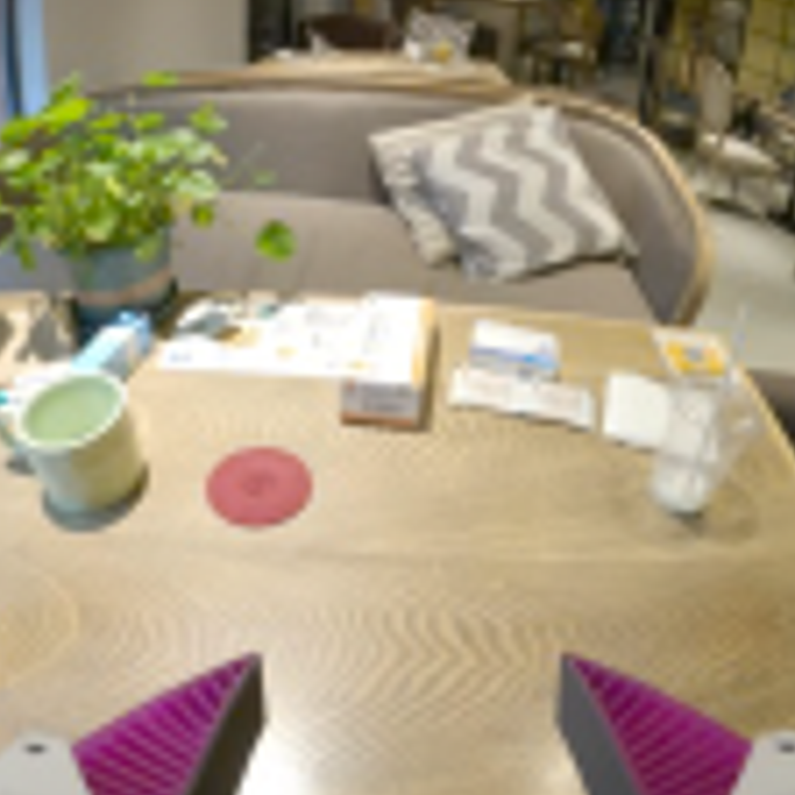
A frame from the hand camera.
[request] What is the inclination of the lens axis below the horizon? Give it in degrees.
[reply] About 38°
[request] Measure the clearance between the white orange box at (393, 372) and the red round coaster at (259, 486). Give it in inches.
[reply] About 2.4 inches
